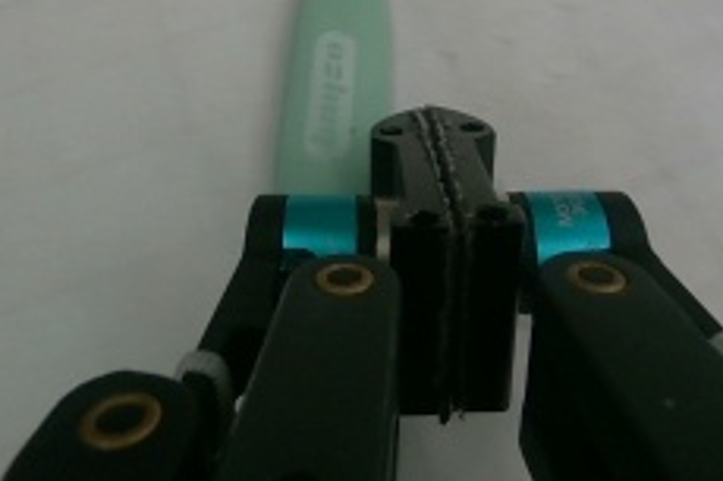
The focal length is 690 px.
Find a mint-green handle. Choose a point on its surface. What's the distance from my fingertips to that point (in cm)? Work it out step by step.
Where the fingertips would meet: at (408, 183), depth ≈ 11.2 cm
Mint-green handle: at (337, 64), depth ≈ 12.2 cm
Ahead = object depth - fingertip depth = 12.2 - 11.2 = 1.0 cm
Right of the fingertips ≈ -1.2 cm
Down from the fingertips ≈ -2.1 cm
Distance = √(ahead² + right² + down²) = √(1.0² + (-1.2)² + (-2.1)²) = 2.6 cm
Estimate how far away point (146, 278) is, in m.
0.107
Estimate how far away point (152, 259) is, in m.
0.108
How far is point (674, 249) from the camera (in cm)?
10.9
